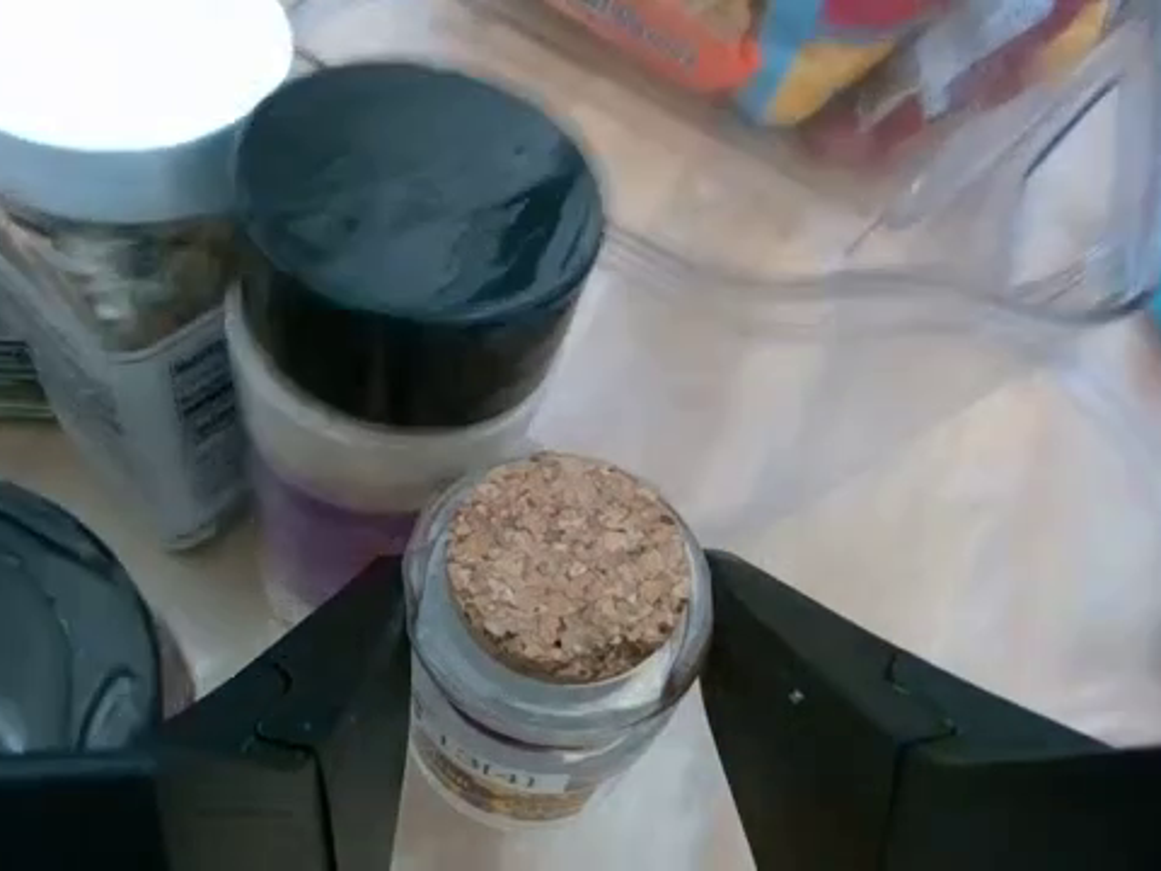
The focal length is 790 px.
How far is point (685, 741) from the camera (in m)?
0.173
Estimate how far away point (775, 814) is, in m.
0.080
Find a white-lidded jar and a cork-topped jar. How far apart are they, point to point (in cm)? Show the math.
White-lidded jar: at (141, 61), depth ≈ 9.2 cm
Cork-topped jar: at (559, 613), depth ≈ 8.3 cm
Offset across the image ≈ 7.9 cm
Depth offset = 9.2 - 8.3 = 0.9 cm
Distance = √(offset across the image² + depth offset²) = √(7.9² + 0.9²) = 8.0 cm
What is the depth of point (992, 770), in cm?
5.0
